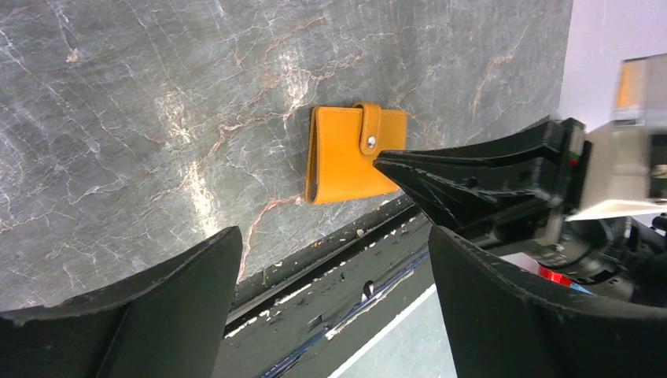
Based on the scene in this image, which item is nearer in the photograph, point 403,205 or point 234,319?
point 234,319

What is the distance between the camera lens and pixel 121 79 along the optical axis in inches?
6.80

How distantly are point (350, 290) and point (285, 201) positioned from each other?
0.129m

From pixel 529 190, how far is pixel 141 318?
0.181 meters

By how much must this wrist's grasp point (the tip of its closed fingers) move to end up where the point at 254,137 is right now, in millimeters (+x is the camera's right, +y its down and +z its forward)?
(-55, -54, 82)

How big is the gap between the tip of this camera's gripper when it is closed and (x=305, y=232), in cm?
13.6

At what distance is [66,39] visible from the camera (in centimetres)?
15.6

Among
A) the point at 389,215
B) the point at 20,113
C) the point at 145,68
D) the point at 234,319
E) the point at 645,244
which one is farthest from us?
the point at 389,215

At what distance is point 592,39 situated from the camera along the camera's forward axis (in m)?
0.603

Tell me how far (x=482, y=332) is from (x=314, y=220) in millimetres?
201

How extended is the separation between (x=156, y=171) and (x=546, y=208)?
0.217 metres

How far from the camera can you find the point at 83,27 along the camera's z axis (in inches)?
6.25

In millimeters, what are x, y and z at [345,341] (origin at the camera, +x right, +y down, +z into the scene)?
(7, 152, 343)

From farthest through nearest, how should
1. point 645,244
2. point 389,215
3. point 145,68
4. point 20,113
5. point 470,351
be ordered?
point 389,215 → point 645,244 → point 145,68 → point 20,113 → point 470,351

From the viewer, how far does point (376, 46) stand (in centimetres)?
28.9

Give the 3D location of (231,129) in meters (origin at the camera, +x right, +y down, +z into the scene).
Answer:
(-0.069, -0.039, 0.219)

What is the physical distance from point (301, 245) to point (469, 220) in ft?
0.434

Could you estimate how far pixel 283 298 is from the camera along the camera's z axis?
282mm

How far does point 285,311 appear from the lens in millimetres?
285

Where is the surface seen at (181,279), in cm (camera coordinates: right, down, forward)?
(-4.2, 2.3, 9.0)

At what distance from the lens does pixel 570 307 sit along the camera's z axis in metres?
0.063

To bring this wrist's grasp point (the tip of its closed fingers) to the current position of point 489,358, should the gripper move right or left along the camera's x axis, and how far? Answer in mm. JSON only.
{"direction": "right", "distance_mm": 42}

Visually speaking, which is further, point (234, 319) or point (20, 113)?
point (234, 319)

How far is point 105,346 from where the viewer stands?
6.1 centimetres

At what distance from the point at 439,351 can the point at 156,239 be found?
0.458 meters

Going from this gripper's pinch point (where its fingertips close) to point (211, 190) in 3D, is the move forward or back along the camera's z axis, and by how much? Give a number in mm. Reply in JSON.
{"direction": "forward", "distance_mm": 70}

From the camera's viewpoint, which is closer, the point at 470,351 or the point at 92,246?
the point at 470,351
